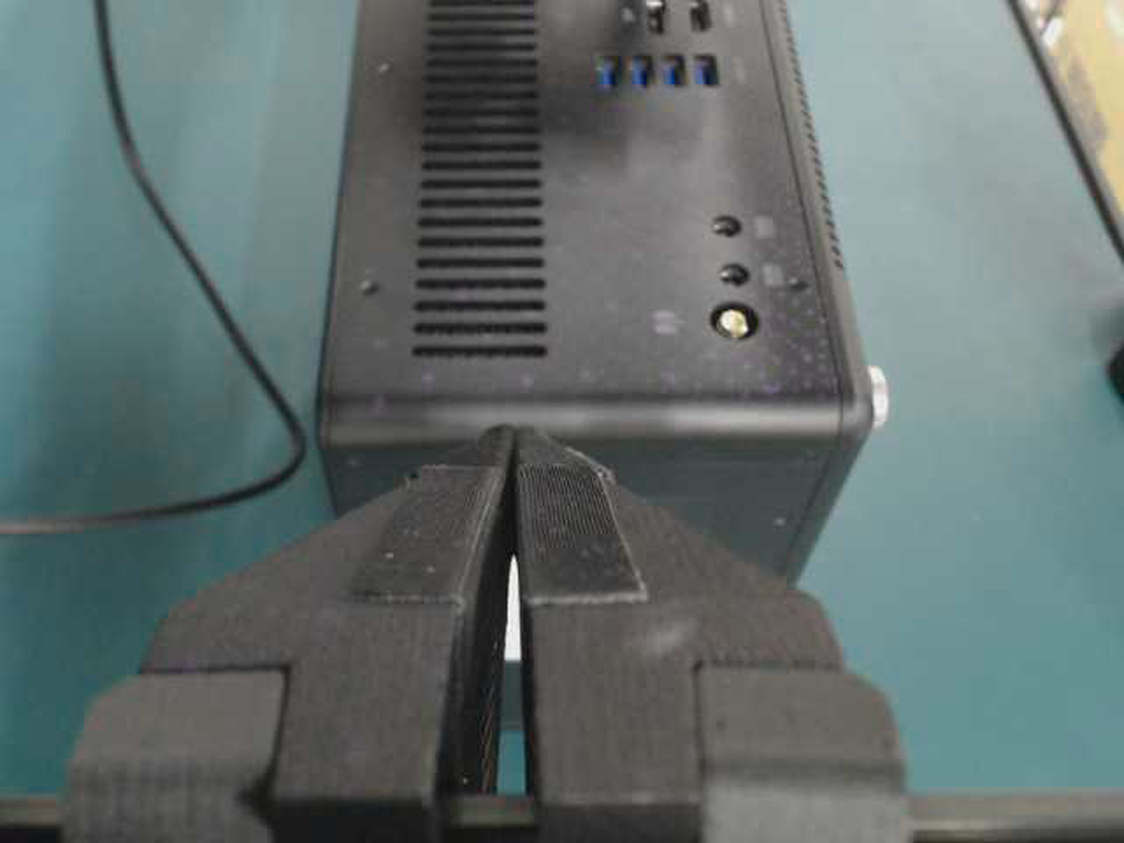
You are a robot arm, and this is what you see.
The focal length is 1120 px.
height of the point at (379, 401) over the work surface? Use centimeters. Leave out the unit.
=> 18.5
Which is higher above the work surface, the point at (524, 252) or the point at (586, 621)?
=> point at (586, 621)
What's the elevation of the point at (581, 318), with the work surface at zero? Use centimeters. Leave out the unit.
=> 18.8
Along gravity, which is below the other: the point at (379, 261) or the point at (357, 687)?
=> point at (379, 261)
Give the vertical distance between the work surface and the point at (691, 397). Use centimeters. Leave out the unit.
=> 18.7
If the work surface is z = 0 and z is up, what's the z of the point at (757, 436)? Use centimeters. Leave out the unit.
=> 18.1
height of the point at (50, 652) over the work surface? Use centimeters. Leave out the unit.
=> 0.0
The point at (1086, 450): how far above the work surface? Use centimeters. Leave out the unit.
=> 0.0
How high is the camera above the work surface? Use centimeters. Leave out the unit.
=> 38.1
